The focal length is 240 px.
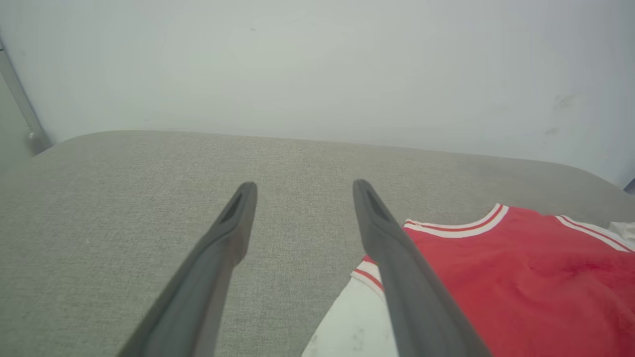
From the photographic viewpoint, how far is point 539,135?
0.692 m

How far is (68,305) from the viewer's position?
0.554 ft

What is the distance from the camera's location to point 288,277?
20.7 centimetres

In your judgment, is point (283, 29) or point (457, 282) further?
point (283, 29)

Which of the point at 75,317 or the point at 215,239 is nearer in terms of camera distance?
the point at 215,239

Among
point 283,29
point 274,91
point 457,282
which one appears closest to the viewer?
point 457,282

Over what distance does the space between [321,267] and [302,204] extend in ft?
0.277

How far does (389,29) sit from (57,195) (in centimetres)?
62.1

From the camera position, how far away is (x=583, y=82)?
2.015ft

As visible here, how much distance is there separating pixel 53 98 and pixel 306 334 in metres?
0.795

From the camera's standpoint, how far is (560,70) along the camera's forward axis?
594 millimetres

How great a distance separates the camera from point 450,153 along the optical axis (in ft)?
1.559

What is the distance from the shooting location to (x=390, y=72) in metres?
0.572

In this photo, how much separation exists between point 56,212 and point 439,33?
714mm

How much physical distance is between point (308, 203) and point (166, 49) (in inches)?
19.36

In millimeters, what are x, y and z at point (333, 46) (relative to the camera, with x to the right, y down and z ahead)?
(39, -275, 534)

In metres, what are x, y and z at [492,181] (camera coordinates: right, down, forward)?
(0.288, 0.017, 0.389)

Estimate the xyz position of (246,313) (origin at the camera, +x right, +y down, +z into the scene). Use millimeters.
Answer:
(-53, 108, 181)

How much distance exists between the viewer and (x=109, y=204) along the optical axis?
0.254 meters

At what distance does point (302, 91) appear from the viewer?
58.1 centimetres

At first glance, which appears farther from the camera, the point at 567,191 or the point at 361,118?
the point at 361,118

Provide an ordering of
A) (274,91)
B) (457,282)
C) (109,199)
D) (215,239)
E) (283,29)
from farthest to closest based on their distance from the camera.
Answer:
(274,91), (283,29), (109,199), (457,282), (215,239)

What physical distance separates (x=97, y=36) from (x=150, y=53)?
0.355 ft
